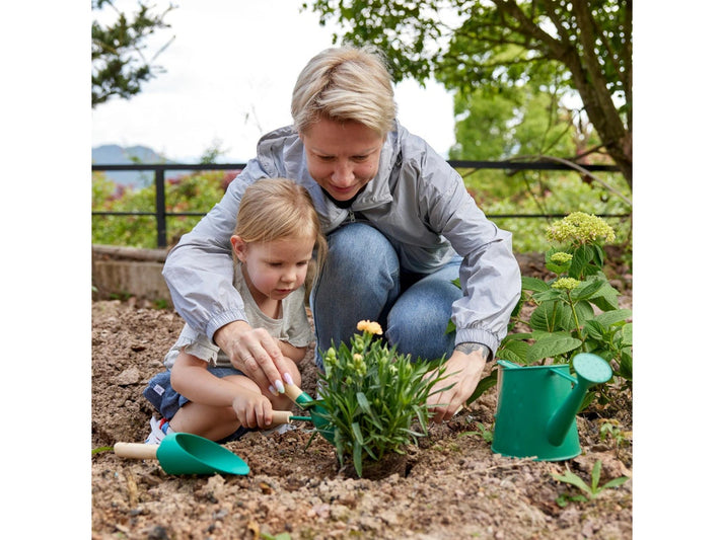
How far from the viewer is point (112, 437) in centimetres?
206

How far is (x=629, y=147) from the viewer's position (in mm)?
4399

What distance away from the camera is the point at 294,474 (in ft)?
4.90

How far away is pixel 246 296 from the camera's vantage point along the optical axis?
1949 millimetres

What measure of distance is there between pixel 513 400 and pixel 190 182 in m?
5.20

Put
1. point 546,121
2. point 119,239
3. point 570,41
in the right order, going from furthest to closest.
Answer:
1. point 546,121
2. point 119,239
3. point 570,41

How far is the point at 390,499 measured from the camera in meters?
1.32

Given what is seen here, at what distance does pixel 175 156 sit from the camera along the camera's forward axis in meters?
6.34

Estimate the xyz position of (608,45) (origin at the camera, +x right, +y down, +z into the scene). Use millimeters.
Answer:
(1437, -1302, 4098)

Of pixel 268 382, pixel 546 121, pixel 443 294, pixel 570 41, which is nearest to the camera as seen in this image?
pixel 268 382

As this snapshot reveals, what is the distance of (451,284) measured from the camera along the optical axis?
2039mm

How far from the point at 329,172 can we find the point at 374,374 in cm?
56

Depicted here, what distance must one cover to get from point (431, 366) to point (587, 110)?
3.32 metres

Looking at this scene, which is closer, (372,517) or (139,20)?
(372,517)

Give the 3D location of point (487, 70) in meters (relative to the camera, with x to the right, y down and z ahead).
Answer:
(0.89, -1.41, 4.99)

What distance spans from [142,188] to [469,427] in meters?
5.25

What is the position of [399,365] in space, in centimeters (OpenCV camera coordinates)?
(8, 19, 142)

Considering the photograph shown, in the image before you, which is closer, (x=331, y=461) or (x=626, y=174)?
(x=331, y=461)

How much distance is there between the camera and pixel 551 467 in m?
1.42

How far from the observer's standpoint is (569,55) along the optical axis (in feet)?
14.2

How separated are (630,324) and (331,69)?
3.23ft

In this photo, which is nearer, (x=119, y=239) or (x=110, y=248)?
(x=110, y=248)

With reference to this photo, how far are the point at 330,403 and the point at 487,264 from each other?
0.58 metres
